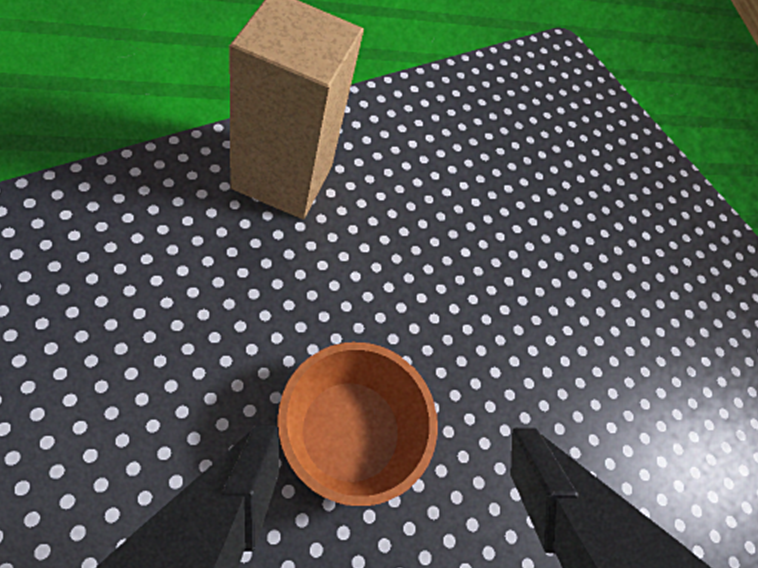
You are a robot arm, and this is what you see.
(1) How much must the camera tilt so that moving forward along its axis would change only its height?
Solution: About 29°
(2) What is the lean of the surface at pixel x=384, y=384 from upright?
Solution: About 26°
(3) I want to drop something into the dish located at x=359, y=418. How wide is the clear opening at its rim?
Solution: About 5.6 cm
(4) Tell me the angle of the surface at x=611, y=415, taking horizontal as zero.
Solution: About 0°
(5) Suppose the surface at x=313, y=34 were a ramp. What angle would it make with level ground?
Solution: About 0°
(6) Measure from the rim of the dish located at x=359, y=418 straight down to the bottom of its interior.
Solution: About 2.0 cm
